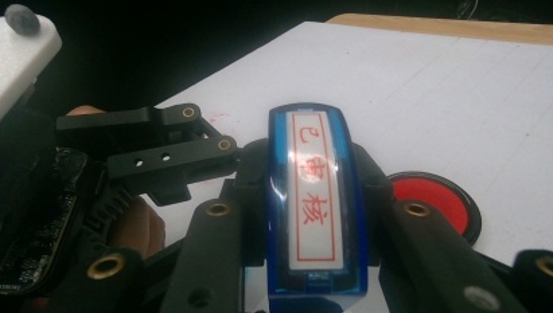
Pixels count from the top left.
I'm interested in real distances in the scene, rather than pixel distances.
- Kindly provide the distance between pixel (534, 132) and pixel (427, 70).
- about 13.1 centimetres
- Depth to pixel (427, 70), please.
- about 32.3 centimetres
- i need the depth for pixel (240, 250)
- about 5.9 centimetres
